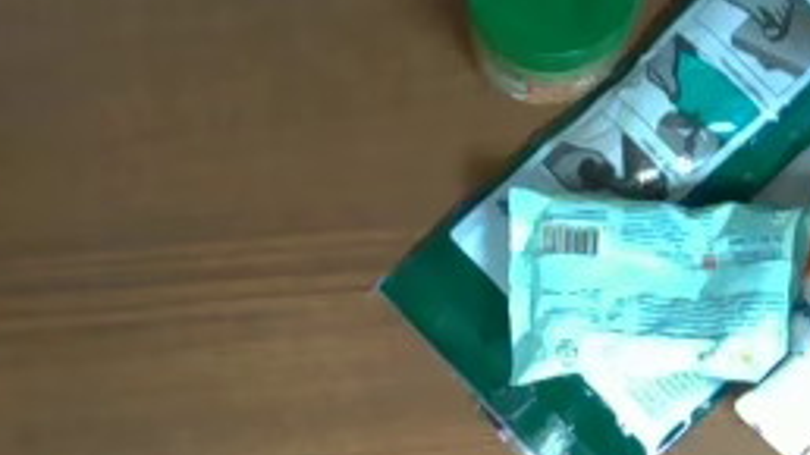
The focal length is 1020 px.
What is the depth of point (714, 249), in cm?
41.8
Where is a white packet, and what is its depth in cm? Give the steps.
Pixel: (648, 283)
Edge pixels: (510, 287), (789, 287)
Apparent span = 789 − 510 = 279 px
Real span ≈ 11.1 cm
Depth = focal length × real span / apparent span = 1020 × 11.1 / 279 = 40.6 cm
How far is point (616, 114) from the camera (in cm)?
44.7
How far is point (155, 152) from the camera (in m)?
0.482
